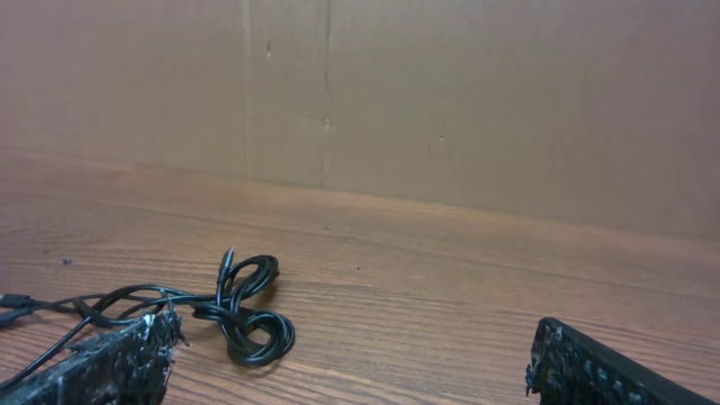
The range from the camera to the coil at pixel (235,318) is 30.3 cm.
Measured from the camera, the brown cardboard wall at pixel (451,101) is 56.4 cm away.
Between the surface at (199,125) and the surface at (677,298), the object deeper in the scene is the surface at (199,125).
